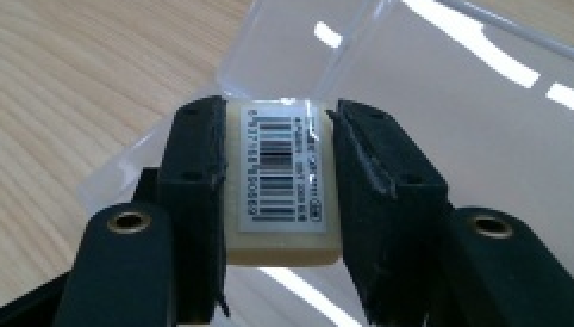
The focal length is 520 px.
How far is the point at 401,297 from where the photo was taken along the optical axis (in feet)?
0.27

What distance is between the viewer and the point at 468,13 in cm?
18.5

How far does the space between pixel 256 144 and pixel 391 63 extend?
10.4 cm

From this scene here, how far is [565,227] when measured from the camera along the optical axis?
6.81 inches

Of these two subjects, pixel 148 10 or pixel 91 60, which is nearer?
pixel 91 60

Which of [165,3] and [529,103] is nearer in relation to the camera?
[529,103]

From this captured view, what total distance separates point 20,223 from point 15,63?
0.297ft

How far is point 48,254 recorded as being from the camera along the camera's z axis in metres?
0.18

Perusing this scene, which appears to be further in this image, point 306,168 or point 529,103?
point 529,103

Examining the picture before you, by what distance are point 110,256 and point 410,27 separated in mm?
155

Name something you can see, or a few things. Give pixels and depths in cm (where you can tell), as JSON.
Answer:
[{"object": "barcode label", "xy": [277, 187], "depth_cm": 9.7}, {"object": "clear box", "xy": [568, 127]}, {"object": "clear plastic case", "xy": [494, 113]}]

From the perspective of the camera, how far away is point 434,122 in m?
0.19

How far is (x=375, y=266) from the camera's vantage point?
8.1 cm

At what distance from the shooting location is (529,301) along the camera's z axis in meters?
0.06

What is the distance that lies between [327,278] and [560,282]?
0.13 m

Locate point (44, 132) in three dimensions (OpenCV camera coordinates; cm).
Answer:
(-10.4, -1.3, 21.2)

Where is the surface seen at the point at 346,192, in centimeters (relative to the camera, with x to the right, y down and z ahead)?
(1.0, 0.5, 9.3)

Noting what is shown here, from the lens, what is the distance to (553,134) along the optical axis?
0.17 m
